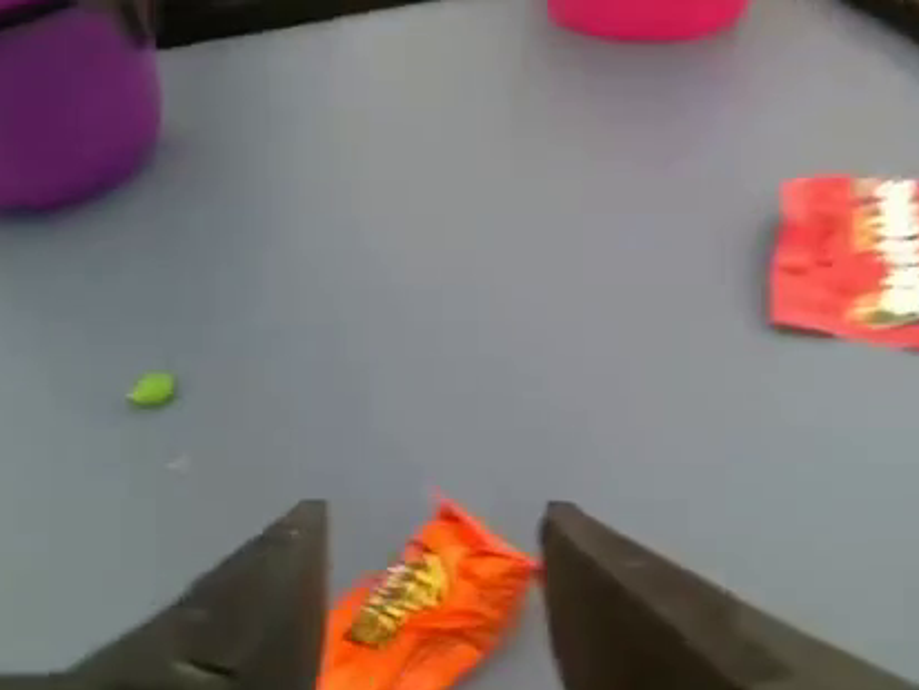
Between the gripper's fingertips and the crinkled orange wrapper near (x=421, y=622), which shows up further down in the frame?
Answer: the crinkled orange wrapper near (x=421, y=622)
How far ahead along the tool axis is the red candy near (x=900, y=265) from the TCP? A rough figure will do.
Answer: about 141 mm
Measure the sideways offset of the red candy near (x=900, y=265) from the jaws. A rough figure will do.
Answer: 163 mm right
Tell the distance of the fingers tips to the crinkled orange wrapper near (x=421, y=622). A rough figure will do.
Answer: about 66 mm
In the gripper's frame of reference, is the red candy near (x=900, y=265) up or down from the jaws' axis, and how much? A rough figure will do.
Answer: 15 mm up
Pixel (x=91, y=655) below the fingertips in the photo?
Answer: yes
